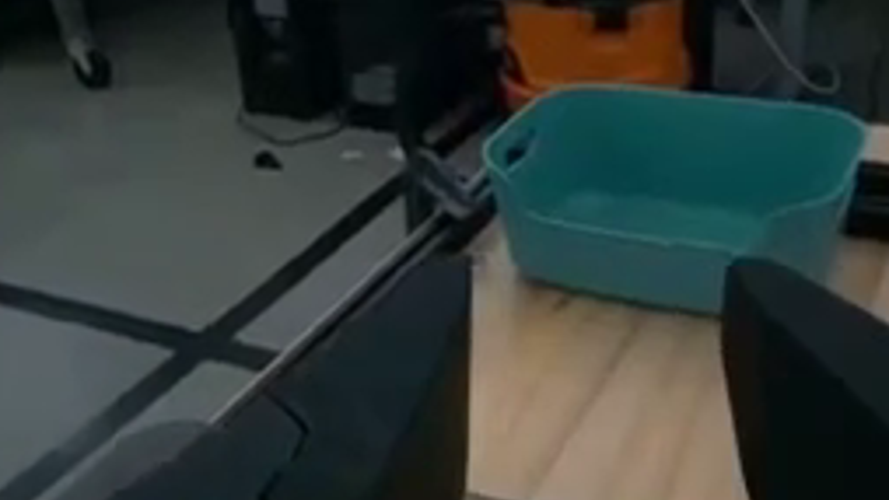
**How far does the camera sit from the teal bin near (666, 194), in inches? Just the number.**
29.3

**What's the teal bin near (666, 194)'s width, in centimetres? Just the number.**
19.8

